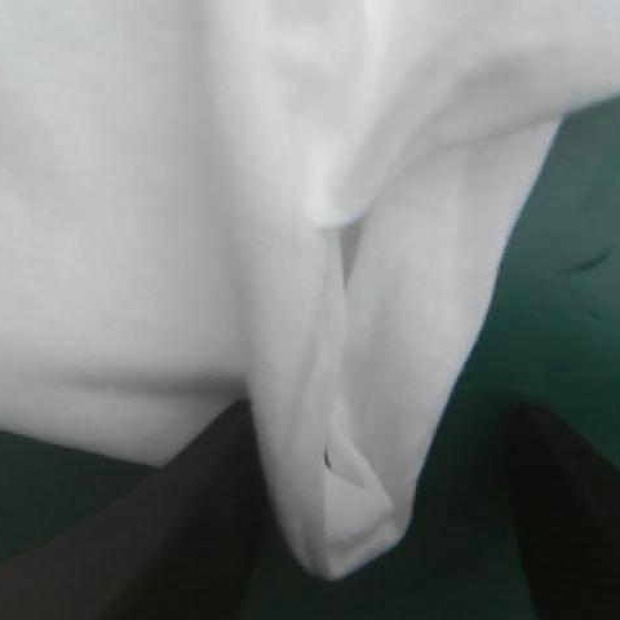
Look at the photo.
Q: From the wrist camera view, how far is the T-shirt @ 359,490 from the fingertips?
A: 16 mm, roughly.
